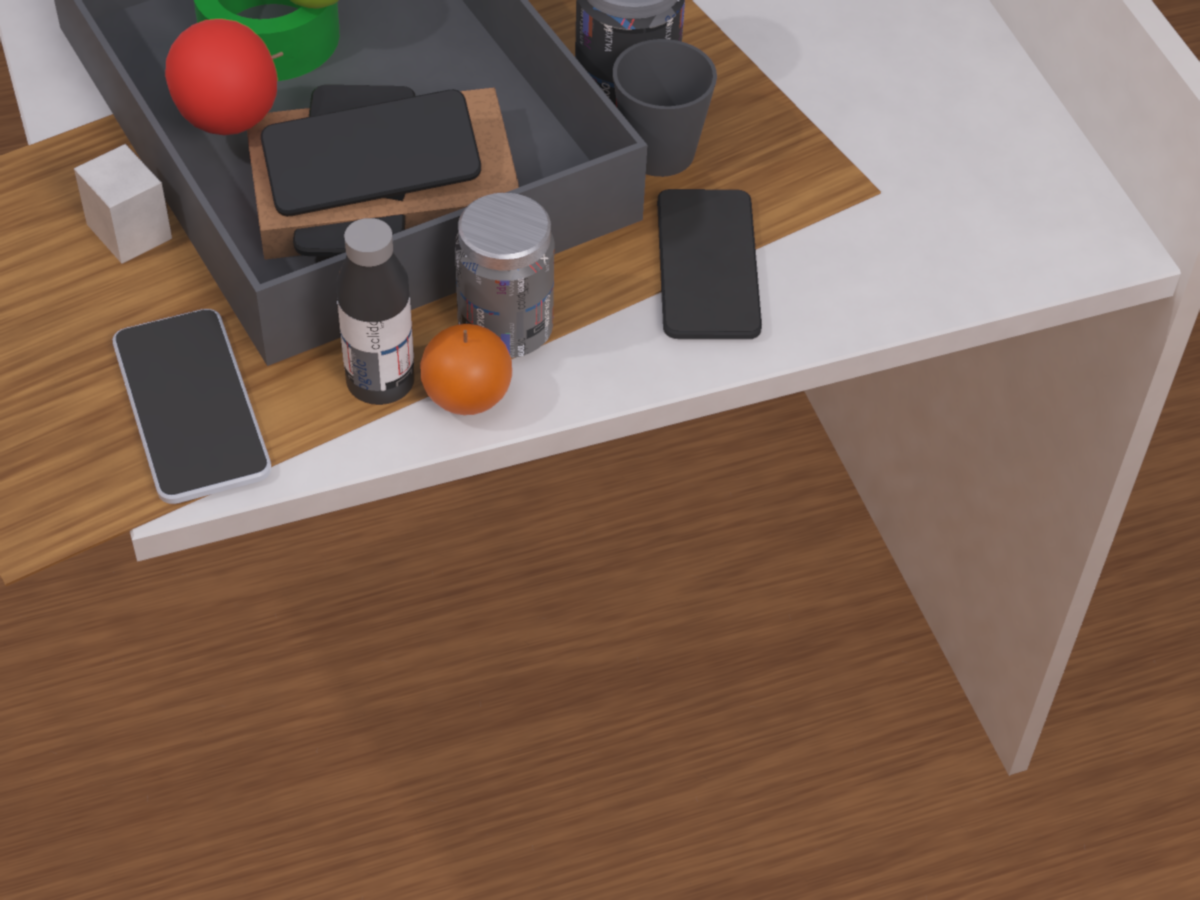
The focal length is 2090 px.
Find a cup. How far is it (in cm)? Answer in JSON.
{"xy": [665, 85], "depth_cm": 157.0}
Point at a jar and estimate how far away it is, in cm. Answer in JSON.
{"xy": [506, 270], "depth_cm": 138.1}
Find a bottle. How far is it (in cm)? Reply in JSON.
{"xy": [375, 315], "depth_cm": 135.1}
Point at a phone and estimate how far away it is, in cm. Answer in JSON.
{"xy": [370, 152], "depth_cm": 149.2}
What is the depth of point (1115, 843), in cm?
203.7
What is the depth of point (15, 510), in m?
1.358
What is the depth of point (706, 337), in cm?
146.4
